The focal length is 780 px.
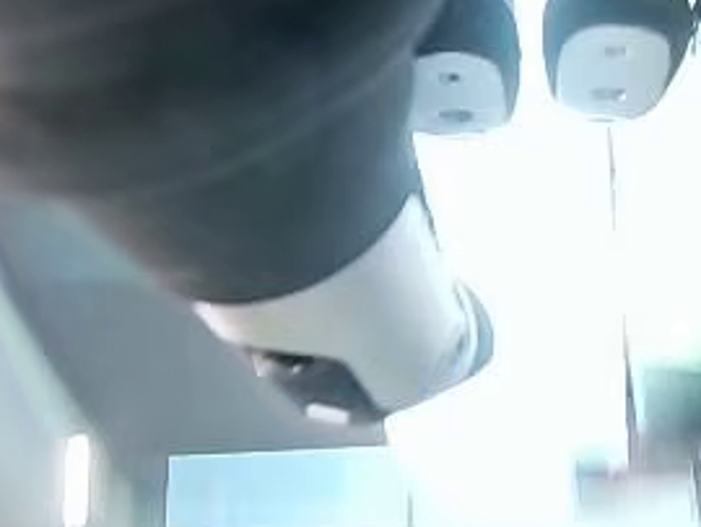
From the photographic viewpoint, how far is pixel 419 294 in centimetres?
16.4

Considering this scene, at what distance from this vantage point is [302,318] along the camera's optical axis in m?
0.154

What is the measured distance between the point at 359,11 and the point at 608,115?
0.093 m

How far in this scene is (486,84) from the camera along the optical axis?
5.65 inches

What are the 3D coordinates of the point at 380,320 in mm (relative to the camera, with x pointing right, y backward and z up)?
(6, -162, -11)

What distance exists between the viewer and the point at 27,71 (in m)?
0.081

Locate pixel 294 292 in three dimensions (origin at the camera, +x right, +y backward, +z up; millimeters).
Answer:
(-8, -130, -4)

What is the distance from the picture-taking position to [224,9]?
0.073 m

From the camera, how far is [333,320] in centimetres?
15.7

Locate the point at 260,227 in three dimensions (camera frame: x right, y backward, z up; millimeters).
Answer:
(-11, -103, 5)

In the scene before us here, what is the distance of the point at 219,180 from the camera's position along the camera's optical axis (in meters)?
0.094

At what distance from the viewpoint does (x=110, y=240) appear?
108mm

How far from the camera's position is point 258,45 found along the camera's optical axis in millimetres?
77
